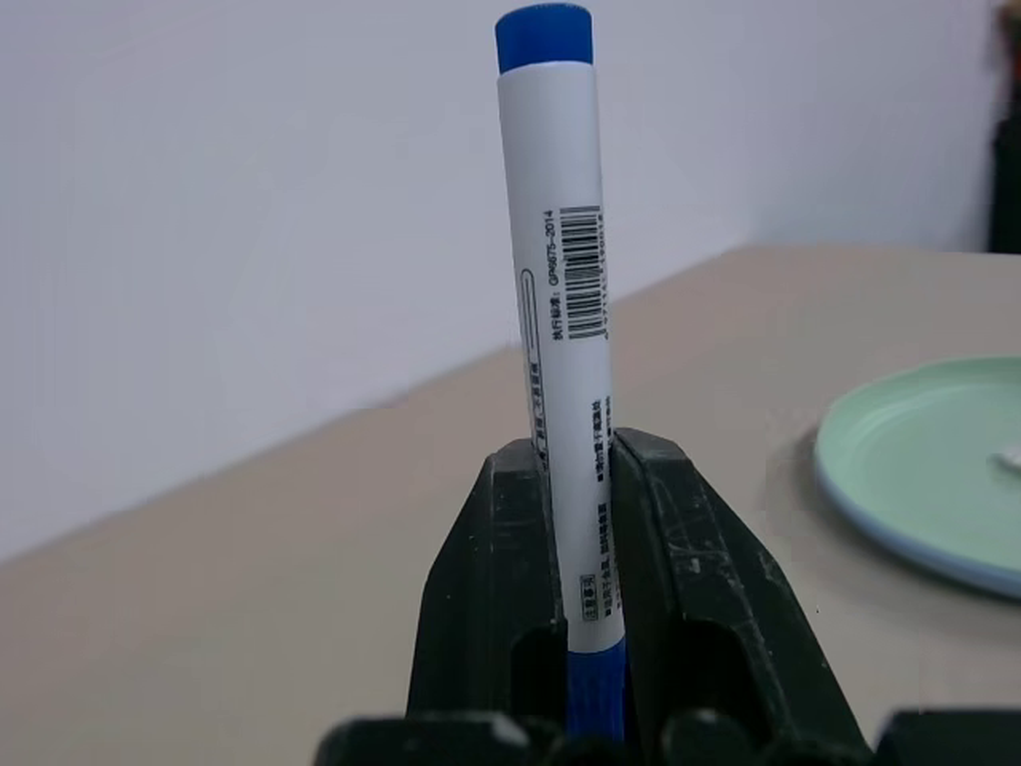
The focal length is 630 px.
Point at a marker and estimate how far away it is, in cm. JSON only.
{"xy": [544, 40], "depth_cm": 7.8}
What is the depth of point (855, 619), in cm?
26.9
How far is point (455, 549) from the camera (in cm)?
7.1
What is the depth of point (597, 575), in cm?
9.6
